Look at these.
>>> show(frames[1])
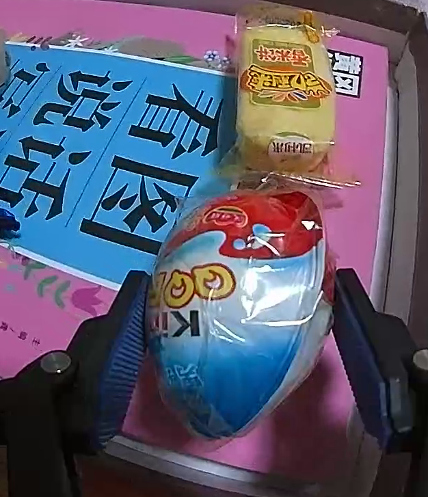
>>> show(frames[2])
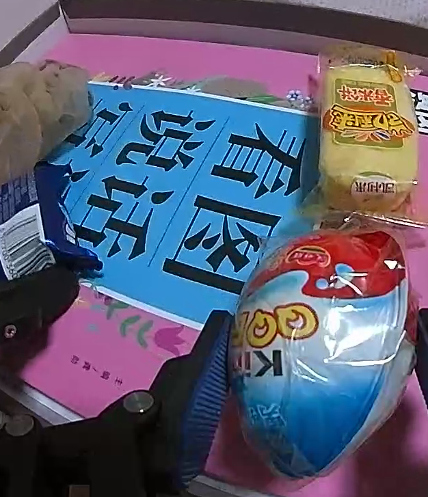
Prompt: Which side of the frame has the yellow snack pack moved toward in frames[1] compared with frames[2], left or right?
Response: left

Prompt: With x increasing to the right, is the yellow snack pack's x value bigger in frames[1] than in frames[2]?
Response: no

